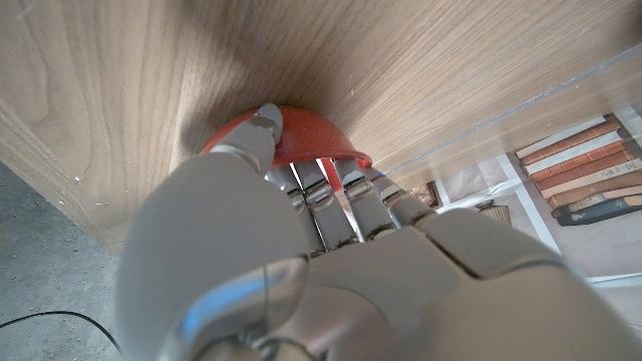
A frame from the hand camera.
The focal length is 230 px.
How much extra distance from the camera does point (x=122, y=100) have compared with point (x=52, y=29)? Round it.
4 centimeters.
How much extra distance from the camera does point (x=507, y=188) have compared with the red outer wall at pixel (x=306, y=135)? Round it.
36 centimeters.
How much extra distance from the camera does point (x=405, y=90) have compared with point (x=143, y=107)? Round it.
5 centimeters.
